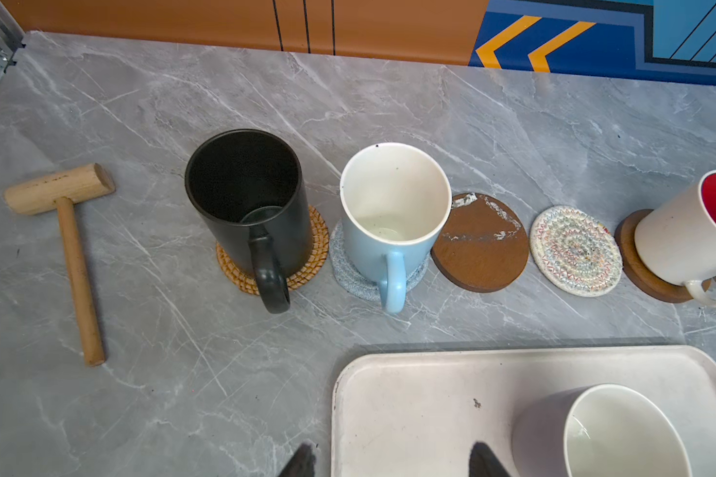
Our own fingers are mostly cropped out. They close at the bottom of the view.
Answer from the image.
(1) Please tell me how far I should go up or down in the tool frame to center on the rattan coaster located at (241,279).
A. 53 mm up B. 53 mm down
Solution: B. 53 mm down
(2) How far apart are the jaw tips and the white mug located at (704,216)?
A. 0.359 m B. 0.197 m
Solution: A. 0.359 m
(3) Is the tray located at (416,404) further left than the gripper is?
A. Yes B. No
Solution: B. No
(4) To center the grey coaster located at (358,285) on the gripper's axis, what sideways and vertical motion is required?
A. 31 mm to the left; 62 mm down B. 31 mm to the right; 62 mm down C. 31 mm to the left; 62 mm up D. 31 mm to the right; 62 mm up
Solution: A. 31 mm to the left; 62 mm down
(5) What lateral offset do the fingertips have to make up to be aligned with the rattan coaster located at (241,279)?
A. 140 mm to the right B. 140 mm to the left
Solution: B. 140 mm to the left
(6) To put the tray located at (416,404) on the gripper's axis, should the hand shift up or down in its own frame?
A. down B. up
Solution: A. down
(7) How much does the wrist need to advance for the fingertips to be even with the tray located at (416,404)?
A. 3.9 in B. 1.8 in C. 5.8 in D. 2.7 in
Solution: C. 5.8 in
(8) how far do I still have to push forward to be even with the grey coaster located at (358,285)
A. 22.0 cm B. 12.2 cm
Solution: A. 22.0 cm
